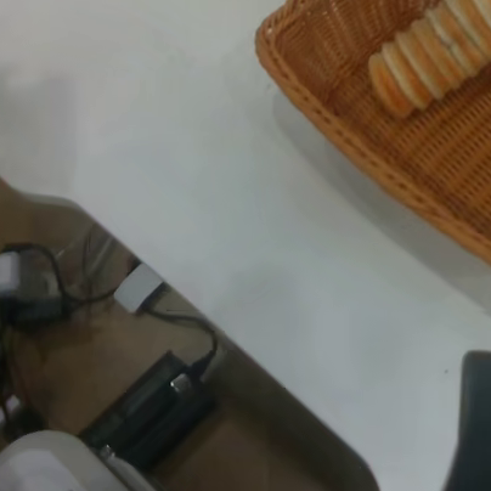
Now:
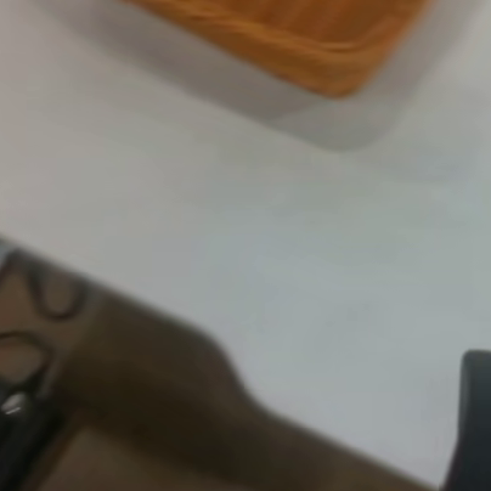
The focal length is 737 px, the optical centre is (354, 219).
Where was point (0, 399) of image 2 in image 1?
[171, 375]
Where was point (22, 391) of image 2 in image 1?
[188, 374]
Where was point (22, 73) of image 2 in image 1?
[262, 192]
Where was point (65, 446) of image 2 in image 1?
[212, 429]
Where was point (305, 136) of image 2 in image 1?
[480, 300]
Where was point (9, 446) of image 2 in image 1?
[168, 419]
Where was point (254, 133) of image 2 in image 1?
[436, 286]
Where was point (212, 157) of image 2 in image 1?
[396, 301]
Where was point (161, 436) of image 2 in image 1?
[293, 444]
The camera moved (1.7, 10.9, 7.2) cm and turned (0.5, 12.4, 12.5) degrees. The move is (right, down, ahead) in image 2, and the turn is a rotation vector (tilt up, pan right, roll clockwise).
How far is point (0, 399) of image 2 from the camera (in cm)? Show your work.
In image 1: (171, 375)
Lens distortion: small
Corrected for the turn = (171, 375) rotated by (-0.5, -12.4, -12.5) degrees = (33, 451)
Parallax in y = 451 − 399 = 52 px
Pixels from centre = 451 − 219 = 232 px
Depth = (focal length × move down − pixels from centre × move ahead) ÷ parallax = (737 × 10.9 − 232 × 7.2) ÷ 52 = (8033.3 − 1670.4) ÷ 52 = 6362.9 ÷ 52 = 122.4 cm
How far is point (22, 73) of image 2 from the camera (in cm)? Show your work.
In image 1: (262, 192)
Lens distortion: small
Corrected for the turn = (262, 192) rotated by (-0.5, -12.4, -12.5) degrees = (91, 237)
Parallax in y = 237 − 73 = 164 px
Pixels from centre = 237 − 219 = 18 px
Depth = (focal length × move down − pixels from centre × move ahead) ÷ parallax = (737 × 10.9 − 18 × 7.2) ÷ 164 = (8033.3 − 129.6) ÷ 164 = 7903.7 ÷ 164 = 48.2 cm
